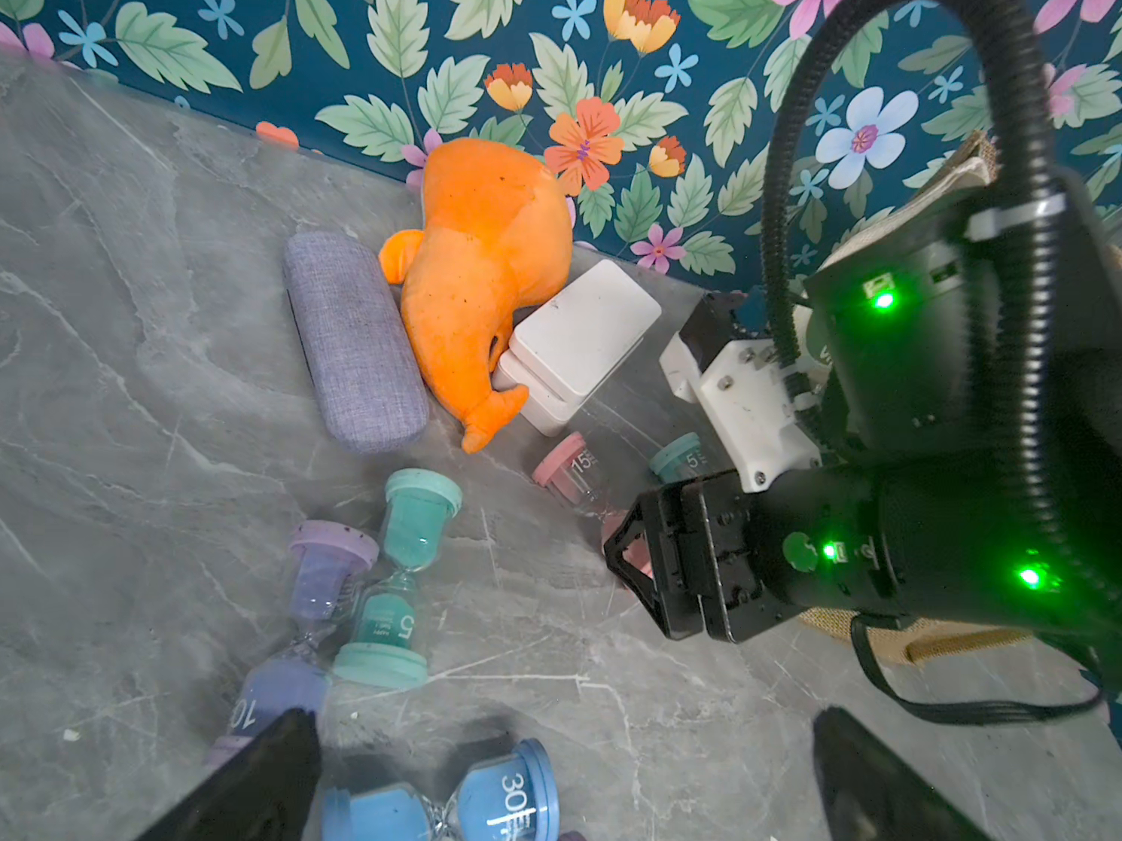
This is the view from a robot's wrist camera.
Let me know the depth of the white box. (Unit: centimeters) Tell me briefly. Maybe 36.4 cm.
In the real world, how wide is the grey fabric case? (Unit: centimeters) Tell me briefly. 6.0 cm, roughly.
Given the blue hourglass and the grey fabric case, return the one closer to the camera. Answer in a sentence. The blue hourglass sits closer.
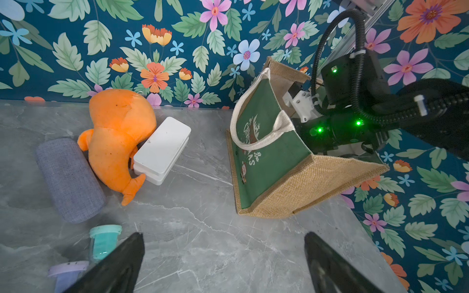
Let me know the depth of the teal hourglass. (Unit: centimeters) Tell me briefly. Maybe 25.5 cm.
Given the canvas bag and the white box, return the one closer to the camera. Answer in a sentence. The canvas bag sits closer.
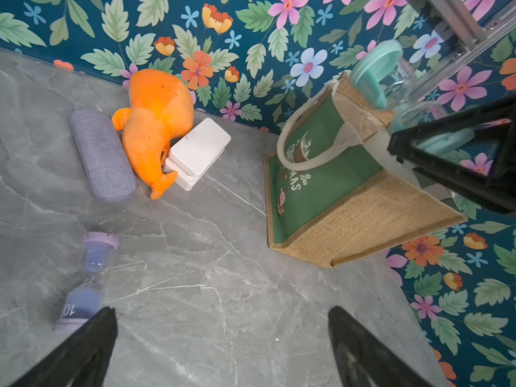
Let me know the depth of the cream handle. (Unit: centimeters) Tell me briefly. Maybe 32.6 cm.
Given the grey fabric case and the white box, return the one closer to the camera. Answer in a sentence. The grey fabric case sits closer.
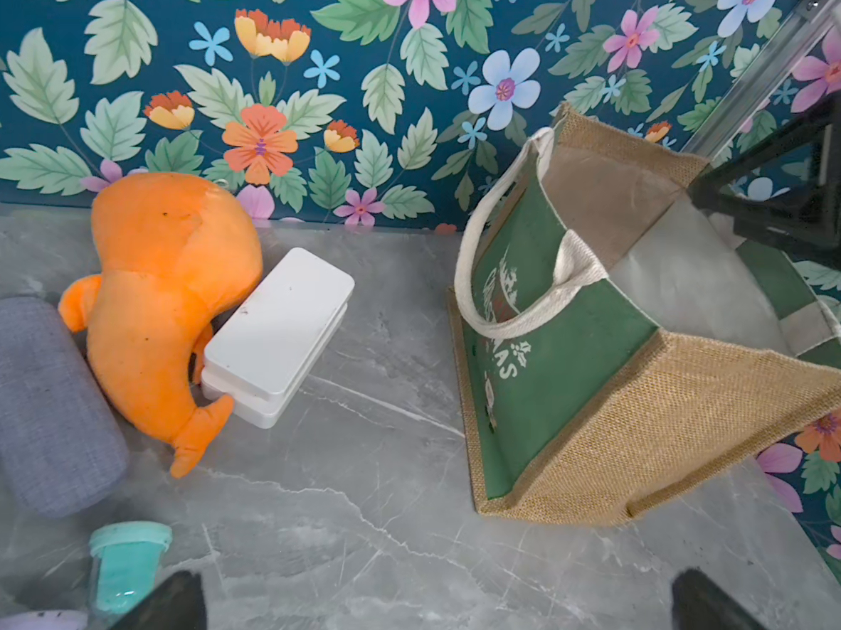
Let me know the depth of the teal hourglass. (Unit: centimeters) Tell me briefly. Maybe 28.3 cm.
Given the white box and the grey fabric roll, return the one closer to the camera. Answer in a sentence. The grey fabric roll sits closer.
